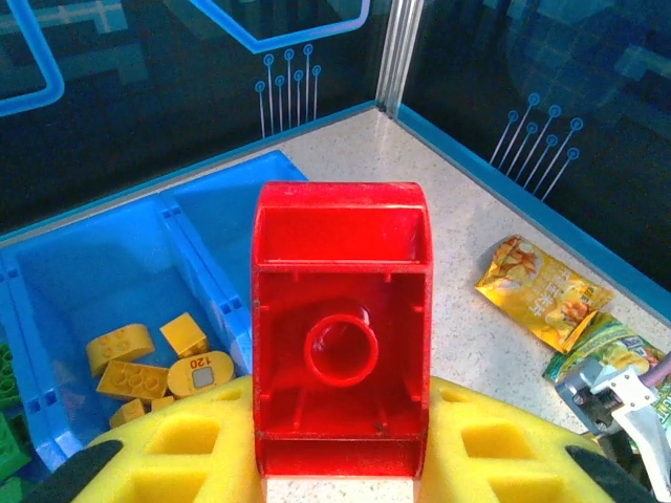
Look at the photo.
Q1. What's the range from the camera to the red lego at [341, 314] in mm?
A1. 75 mm

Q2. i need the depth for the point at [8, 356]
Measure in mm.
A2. 396 mm

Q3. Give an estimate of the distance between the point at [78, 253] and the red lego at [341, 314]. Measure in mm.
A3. 425 mm

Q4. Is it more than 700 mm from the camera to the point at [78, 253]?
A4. no

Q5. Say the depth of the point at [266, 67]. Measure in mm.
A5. 629 mm

